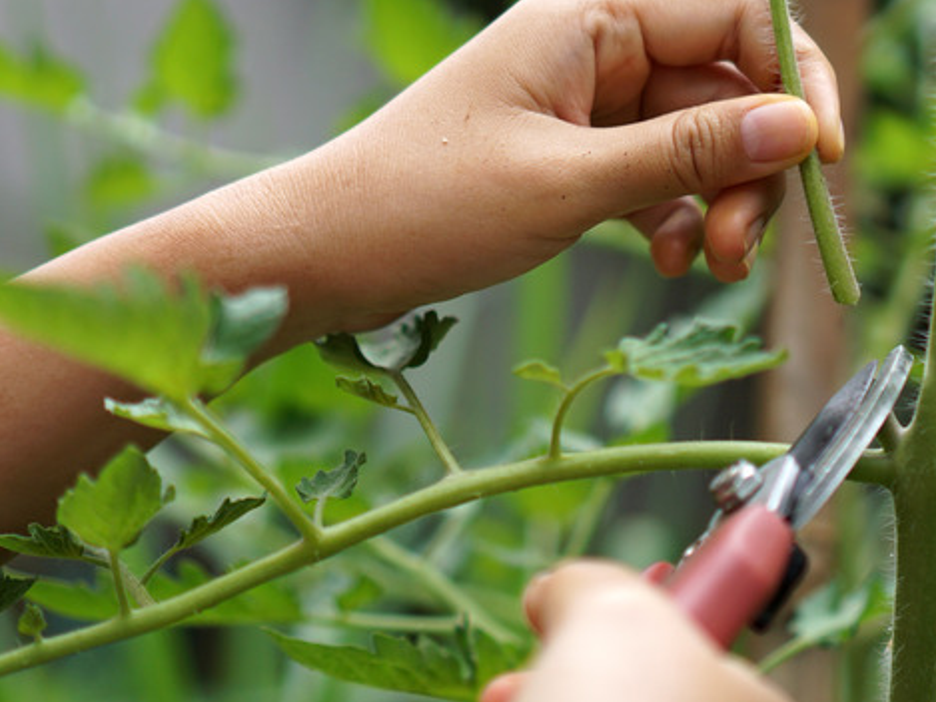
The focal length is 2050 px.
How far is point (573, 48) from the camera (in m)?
0.661
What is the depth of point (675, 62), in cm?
69.6
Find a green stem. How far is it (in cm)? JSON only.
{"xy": [809, 164], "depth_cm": 60.3}
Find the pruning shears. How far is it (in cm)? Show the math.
Location: (775, 511)
Edge pixels: (695, 619), (903, 348)
Apparent span = √((903 - 695)² + (619 - 348)²) = 342 px
Physical span ≈ 9.1 cm
Distance = focal length · physical span / apparent span = 2050 · 9.1 / 342 = 54.5 cm
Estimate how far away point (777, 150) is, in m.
0.596
